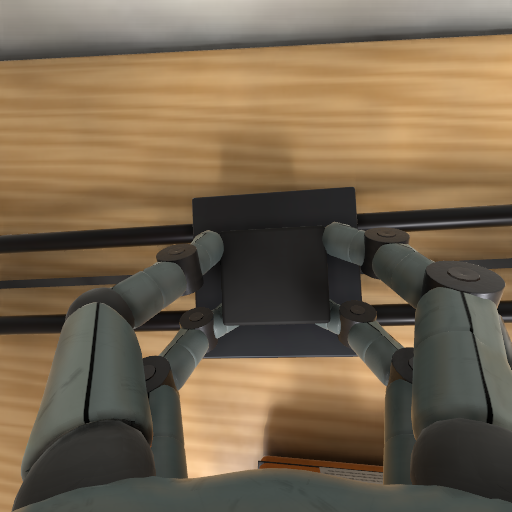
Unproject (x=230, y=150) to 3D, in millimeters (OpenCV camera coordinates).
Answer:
(-20, -84, 211)

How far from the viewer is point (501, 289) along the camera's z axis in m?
0.065

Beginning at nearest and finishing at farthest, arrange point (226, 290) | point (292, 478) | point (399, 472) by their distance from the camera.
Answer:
point (292, 478)
point (399, 472)
point (226, 290)

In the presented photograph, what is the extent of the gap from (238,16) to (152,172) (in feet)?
0.453

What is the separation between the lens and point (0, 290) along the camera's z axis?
22.5cm

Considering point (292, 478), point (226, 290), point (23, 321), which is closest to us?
point (292, 478)

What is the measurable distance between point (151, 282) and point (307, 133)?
174mm

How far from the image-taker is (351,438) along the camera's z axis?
7.65 inches

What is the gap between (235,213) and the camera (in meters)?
0.162

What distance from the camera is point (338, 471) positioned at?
177 millimetres

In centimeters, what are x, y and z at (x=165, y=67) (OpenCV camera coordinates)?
(-7.5, -15.7, 21.9)

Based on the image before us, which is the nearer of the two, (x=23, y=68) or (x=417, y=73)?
(x=417, y=73)

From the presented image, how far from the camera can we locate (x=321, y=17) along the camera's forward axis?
8.05 inches

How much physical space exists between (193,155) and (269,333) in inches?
5.97

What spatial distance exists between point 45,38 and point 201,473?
38.5 centimetres

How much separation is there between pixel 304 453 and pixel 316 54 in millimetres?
306

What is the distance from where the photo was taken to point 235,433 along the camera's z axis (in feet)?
0.663

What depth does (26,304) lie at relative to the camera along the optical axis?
0.730ft

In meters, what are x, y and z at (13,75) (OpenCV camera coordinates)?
(-0.213, -0.159, 0.232)

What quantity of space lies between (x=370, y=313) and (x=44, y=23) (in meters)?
0.326

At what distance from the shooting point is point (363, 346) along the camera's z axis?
4.20 inches

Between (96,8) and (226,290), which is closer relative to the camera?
(226,290)

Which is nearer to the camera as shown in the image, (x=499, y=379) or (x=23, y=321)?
(x=499, y=379)
